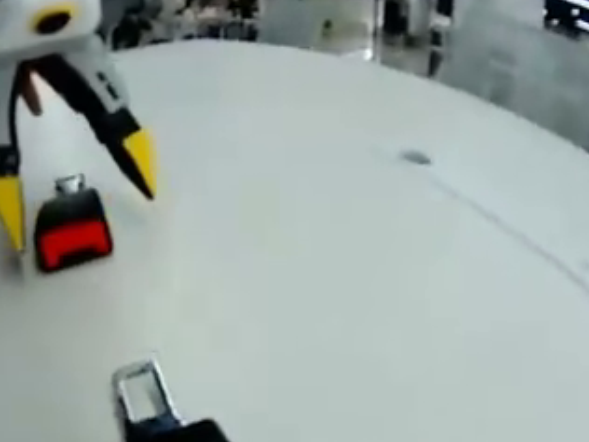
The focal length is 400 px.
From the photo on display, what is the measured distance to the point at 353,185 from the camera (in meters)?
0.363

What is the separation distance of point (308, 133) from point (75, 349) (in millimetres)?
380

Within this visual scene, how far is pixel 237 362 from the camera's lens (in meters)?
0.181

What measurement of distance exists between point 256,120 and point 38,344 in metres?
0.409

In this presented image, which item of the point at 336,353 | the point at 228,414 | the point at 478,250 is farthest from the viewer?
the point at 478,250

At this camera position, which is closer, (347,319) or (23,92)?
(347,319)

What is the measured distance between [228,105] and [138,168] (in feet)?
1.180

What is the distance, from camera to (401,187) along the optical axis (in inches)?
14.66

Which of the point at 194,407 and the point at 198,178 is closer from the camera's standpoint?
the point at 194,407

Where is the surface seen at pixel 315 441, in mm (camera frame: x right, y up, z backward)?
(13, -91, -149)

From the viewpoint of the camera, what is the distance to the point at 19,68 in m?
0.209

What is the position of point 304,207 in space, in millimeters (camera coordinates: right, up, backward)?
(8, 11, -318)

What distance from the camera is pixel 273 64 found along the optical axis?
36.65 inches

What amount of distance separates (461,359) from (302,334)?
93 mm

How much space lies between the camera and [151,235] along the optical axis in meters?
0.268

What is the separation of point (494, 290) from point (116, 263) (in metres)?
0.263

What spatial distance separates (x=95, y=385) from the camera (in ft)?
0.516

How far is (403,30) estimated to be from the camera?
16.411 ft

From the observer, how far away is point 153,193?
0.873 ft

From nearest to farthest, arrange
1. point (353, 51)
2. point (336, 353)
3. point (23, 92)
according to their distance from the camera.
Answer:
point (336, 353)
point (23, 92)
point (353, 51)

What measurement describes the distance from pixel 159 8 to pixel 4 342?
6.115 meters

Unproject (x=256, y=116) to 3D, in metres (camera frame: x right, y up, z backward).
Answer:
(-0.047, 0.145, -0.533)

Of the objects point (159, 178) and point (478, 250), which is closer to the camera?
point (478, 250)
